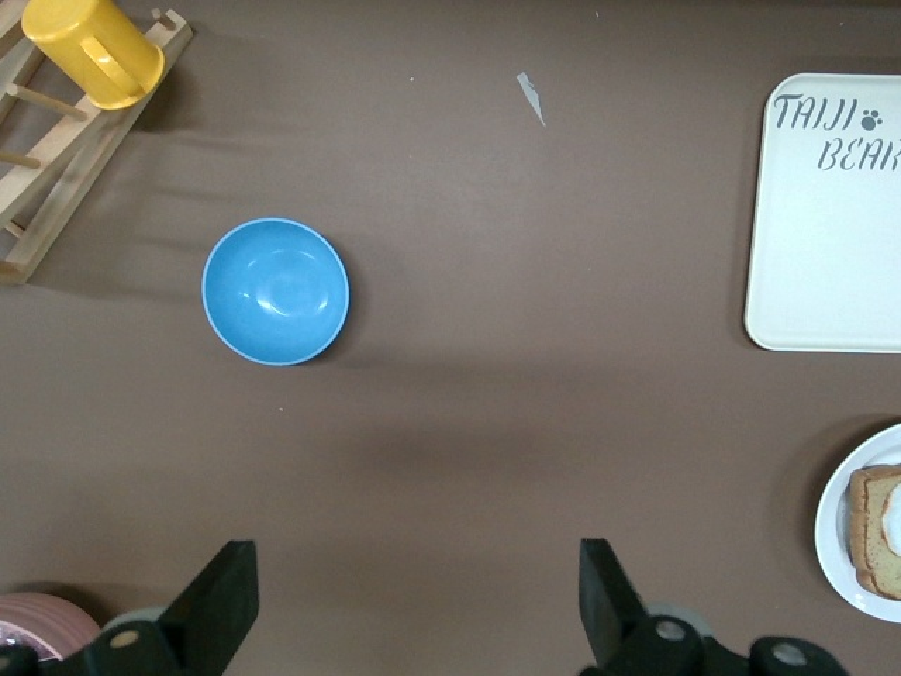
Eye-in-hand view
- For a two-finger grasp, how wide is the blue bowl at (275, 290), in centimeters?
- About 13.4 cm across.
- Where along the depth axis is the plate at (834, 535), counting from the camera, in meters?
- About 0.563 m from the camera.
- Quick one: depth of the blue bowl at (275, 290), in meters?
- Close to 0.534 m.
